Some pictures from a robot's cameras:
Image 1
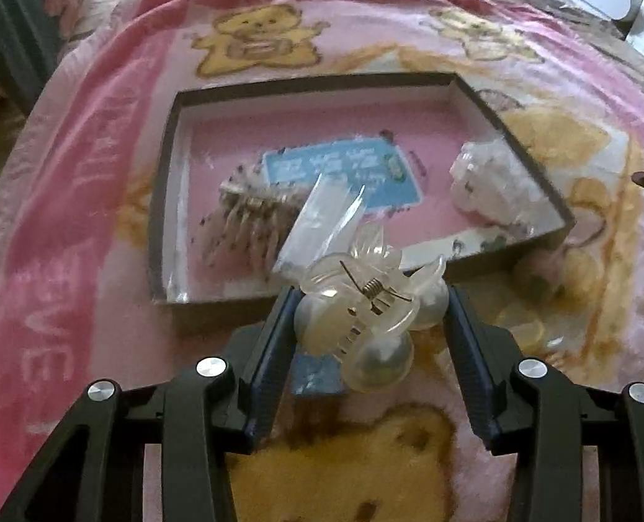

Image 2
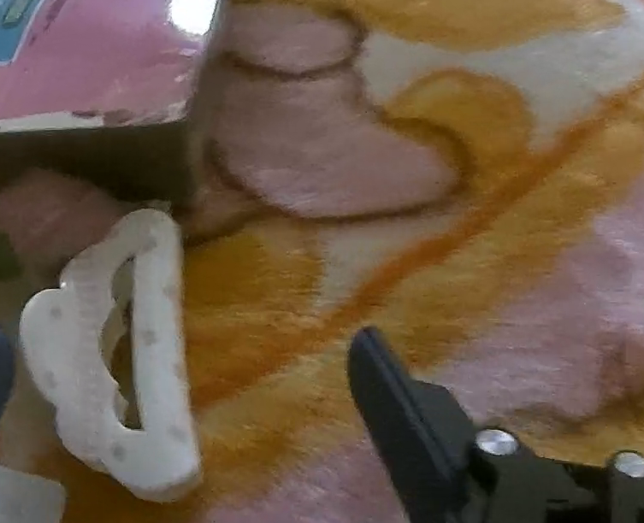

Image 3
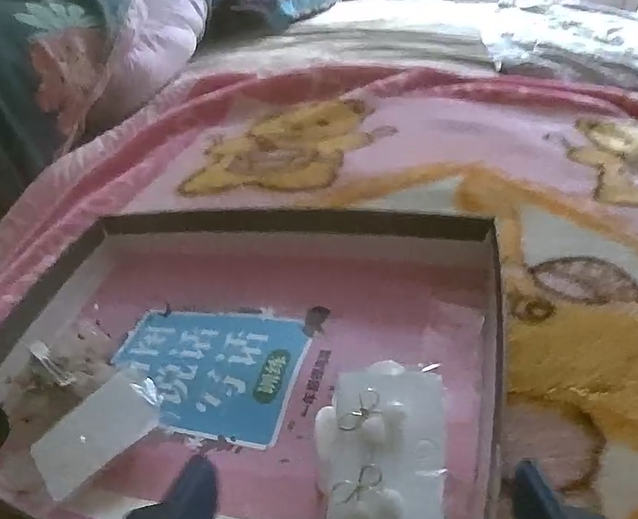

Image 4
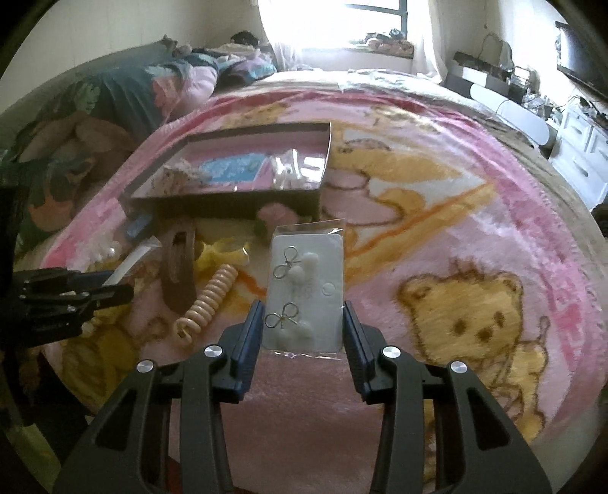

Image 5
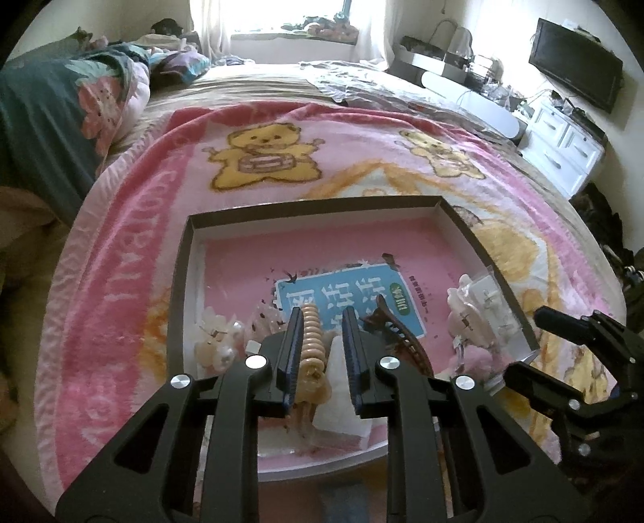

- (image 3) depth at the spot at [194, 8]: 96.1 cm
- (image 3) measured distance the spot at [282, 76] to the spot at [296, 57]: 29.2 cm
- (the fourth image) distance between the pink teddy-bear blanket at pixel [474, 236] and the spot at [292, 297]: 23.3 cm
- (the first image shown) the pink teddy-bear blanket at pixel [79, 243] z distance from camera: 27.0 cm
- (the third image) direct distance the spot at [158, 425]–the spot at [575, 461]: 20.8 cm
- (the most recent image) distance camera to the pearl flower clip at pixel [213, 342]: 15.5 cm
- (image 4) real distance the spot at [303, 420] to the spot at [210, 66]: 138.5 cm
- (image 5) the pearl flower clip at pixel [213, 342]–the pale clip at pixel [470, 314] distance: 20.9 cm
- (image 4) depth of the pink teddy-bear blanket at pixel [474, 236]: 21.7 cm
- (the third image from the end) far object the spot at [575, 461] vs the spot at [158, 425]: the spot at [158, 425]
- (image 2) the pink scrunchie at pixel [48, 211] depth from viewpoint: 12.8 cm
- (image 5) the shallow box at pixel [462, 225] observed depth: 26.2 cm
